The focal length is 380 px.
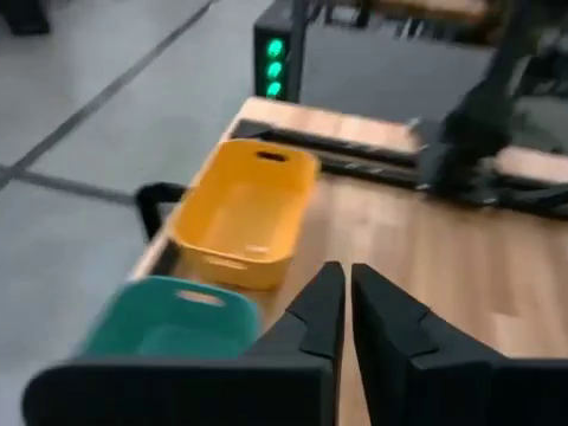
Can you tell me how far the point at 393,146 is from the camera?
0.686 m

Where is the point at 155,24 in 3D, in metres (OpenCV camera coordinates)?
(-1.009, -1.495, 3.119)

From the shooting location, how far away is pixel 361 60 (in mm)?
1414

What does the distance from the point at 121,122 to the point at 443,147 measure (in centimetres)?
197.8

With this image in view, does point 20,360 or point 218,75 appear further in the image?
point 218,75

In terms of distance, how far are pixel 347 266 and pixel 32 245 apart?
1522 millimetres

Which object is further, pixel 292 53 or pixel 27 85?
pixel 27 85

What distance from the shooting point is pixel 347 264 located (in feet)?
1.669

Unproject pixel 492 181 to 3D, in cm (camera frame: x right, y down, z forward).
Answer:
(34.2, -5.1, 59.9)

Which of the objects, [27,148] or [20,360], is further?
[27,148]

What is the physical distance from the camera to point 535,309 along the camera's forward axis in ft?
1.524

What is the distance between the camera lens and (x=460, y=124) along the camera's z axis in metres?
0.526

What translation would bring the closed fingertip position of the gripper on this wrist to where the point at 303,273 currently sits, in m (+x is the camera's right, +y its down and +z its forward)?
(0.007, 0.059, 0.389)

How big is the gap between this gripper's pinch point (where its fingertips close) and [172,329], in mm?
371

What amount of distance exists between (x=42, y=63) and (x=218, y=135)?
4.621 feet

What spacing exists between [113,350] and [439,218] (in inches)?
18.28

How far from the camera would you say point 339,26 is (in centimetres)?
143.7

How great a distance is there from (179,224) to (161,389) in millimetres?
432

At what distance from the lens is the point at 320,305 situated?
0.075 metres

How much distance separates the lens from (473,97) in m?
0.511

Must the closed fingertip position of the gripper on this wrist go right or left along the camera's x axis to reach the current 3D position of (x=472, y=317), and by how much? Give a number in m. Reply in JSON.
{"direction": "right", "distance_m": 0.216}

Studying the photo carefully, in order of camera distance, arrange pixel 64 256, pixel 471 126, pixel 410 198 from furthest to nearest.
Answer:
pixel 64 256 → pixel 410 198 → pixel 471 126

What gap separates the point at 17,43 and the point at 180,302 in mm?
3191

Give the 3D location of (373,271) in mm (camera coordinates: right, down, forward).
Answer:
(22, 15, 94)

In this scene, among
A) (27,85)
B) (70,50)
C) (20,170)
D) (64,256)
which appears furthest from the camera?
(70,50)

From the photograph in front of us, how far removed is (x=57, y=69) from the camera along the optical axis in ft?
8.409

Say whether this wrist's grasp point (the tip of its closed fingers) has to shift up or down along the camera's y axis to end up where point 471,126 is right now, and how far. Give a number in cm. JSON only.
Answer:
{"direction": "up", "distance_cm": 14.2}
